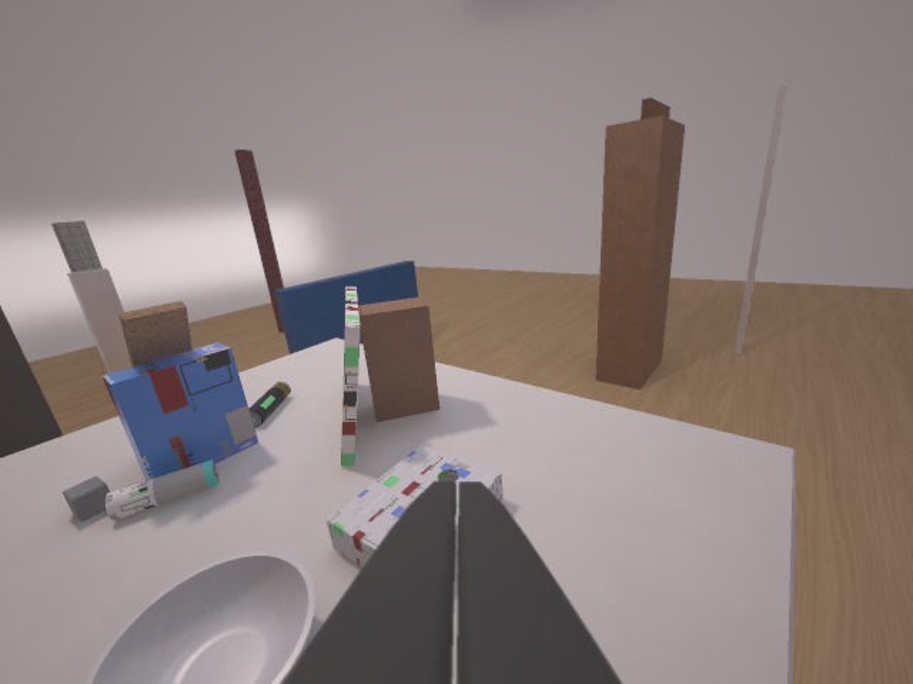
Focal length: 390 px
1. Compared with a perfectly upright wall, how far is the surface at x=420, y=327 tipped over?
0 degrees
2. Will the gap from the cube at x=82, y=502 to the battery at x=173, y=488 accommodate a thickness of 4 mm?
yep
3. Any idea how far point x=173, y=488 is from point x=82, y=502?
63 mm
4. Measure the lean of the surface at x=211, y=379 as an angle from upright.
0 degrees
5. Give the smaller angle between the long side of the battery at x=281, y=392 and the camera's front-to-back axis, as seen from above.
4 degrees
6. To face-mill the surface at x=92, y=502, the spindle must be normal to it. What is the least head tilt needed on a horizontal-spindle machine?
0 degrees
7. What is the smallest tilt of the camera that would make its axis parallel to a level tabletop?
20 degrees
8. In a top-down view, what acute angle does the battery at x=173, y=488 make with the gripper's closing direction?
30 degrees
